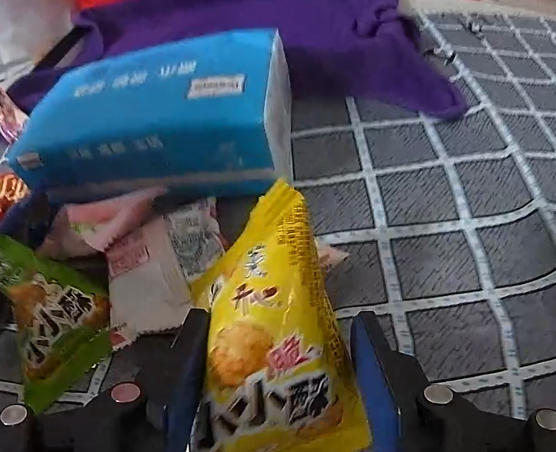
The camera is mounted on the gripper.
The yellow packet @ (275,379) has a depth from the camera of 90 mm.
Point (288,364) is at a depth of 91 mm.
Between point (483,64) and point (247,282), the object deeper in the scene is point (483,64).
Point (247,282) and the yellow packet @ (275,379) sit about 26 mm from each other.
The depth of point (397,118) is 217 mm.
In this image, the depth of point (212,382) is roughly 91 mm.
